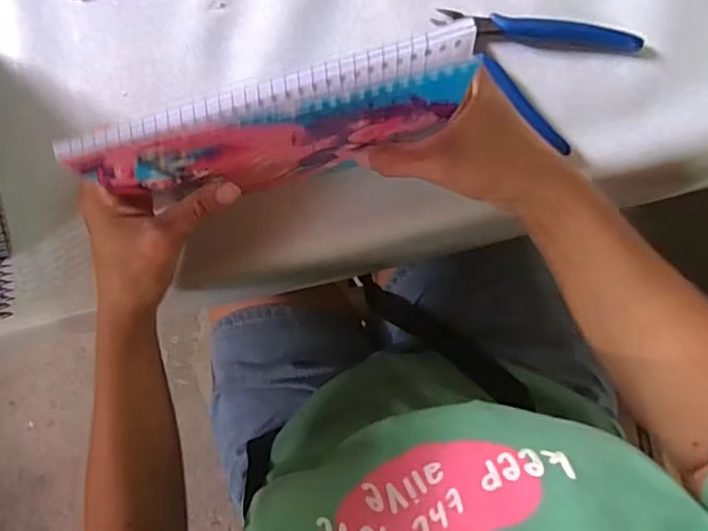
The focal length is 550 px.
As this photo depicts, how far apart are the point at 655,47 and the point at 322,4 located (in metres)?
0.215

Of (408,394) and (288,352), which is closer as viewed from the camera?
(408,394)

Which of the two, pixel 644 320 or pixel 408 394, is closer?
pixel 644 320

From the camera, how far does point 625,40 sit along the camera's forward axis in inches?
15.39

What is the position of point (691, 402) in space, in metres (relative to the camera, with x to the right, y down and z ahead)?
(0.176, 0.074, 0.339)

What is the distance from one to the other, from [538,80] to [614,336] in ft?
0.561

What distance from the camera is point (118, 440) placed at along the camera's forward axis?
331mm

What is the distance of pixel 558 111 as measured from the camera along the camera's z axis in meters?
0.396

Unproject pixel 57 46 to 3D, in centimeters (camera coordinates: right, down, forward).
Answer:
(-22.7, -16.7, 38.4)

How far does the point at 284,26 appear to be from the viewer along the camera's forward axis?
0.387m

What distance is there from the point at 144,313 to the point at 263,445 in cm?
22.3

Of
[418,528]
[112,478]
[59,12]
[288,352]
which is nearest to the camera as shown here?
[418,528]

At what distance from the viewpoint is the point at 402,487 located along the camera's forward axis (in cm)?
29.6

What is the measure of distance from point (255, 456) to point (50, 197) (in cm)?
28.7

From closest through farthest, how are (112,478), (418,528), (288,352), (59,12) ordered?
(418,528), (112,478), (59,12), (288,352)

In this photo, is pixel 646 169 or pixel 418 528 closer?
pixel 418 528

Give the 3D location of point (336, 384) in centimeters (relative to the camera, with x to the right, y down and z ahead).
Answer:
(-2.1, 10.7, 50.6)

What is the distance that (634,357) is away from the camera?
1.133 feet

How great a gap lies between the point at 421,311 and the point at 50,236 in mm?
339

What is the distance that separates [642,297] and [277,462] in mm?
301

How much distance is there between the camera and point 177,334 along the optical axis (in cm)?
116.7

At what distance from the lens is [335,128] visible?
0.293m

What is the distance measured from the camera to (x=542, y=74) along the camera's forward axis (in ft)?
1.291
